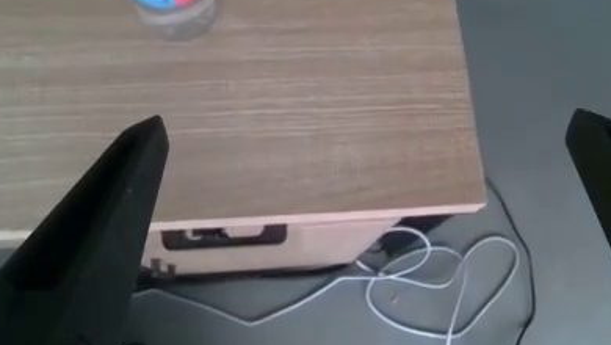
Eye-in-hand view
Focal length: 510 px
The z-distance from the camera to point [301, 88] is 38.7 cm.
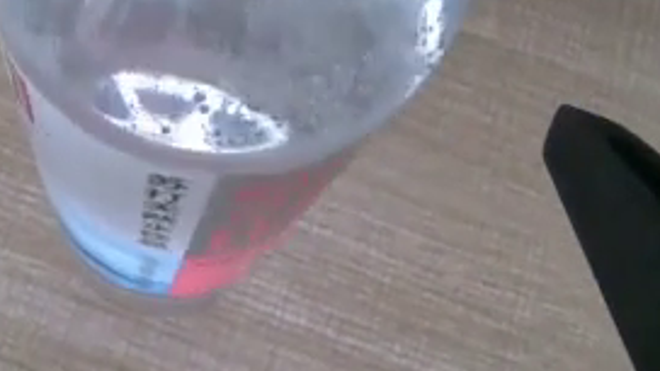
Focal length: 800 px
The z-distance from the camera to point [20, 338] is 21.9 cm.
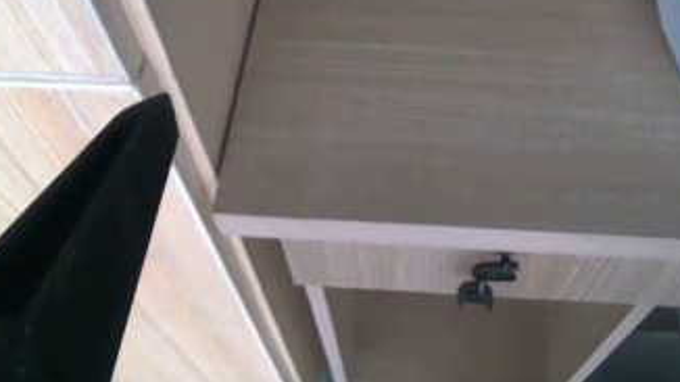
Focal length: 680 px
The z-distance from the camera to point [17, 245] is 9.2 cm.
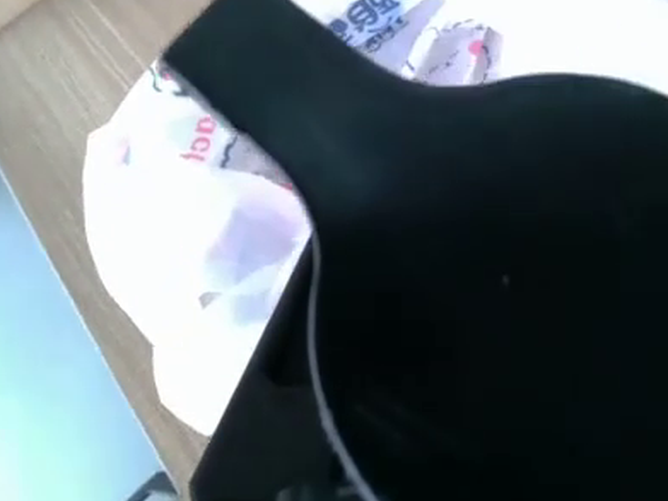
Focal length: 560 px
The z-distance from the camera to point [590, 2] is 21.6 cm.
